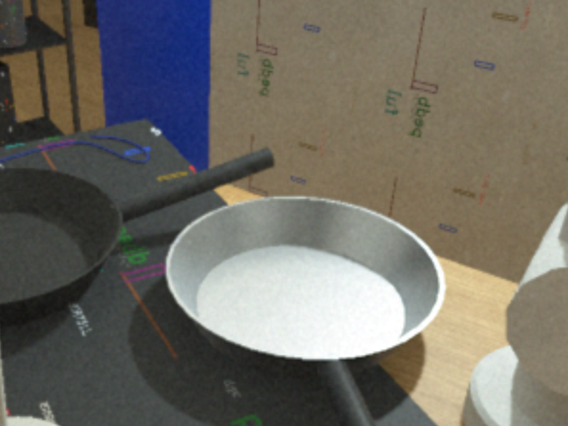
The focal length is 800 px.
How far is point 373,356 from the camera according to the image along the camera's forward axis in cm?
62.8

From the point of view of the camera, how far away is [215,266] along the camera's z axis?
0.764m

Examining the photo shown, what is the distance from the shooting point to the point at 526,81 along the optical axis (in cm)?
99.5

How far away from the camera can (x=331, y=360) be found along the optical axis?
603 mm

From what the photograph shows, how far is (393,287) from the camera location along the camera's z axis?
0.756 m

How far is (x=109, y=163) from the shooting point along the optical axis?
93.8 centimetres

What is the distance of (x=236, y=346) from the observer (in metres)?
0.620

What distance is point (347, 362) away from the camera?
2.032ft

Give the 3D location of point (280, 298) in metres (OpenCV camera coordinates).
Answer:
(-0.004, 0.079, 0.729)

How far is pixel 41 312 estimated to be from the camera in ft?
2.214
